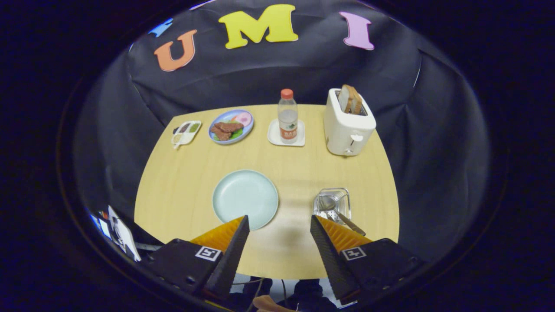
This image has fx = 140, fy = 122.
1. Who's closer to the camera, the plate at <245, 198> or the white coaster at <274, 136>?
plate
2. What's the range from the camera to the table at <182, 190> in m?
0.409
3. i need the depth for point <182, 209>
(Unit: m)
0.368
4. I'd like the distance from the camera to point <297, 222>. (Unit: m)
0.353
5. What is the distance between the camera and point <256, 245> in m?
0.315
6. What's the camera depth reading for point <361, 81> in m?
0.528
7. how about point <343, 174>, is it farther than 0.7 metres from the camera
Reply YES or NO.
NO.
